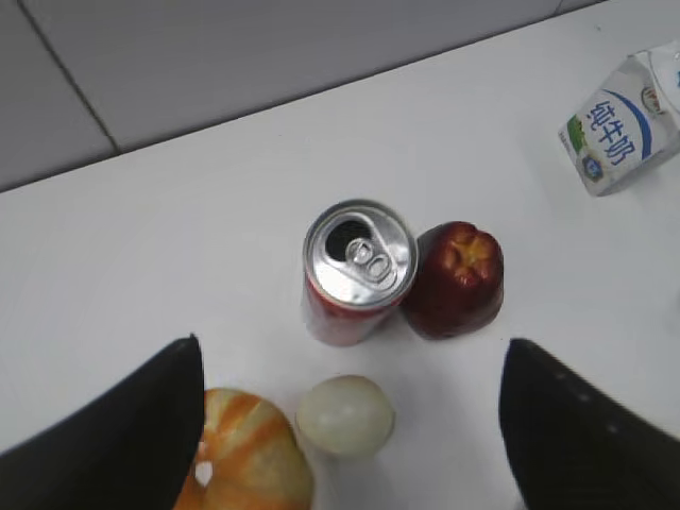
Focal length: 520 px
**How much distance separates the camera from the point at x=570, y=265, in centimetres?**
Around 40.8 cm.

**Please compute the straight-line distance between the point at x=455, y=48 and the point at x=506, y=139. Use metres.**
Around 0.103 m.

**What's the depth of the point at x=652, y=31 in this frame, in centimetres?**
Around 48.9 cm.

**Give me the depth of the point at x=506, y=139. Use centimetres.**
Around 44.3 cm.

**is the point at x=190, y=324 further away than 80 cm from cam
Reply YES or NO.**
NO.

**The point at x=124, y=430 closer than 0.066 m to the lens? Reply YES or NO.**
NO.

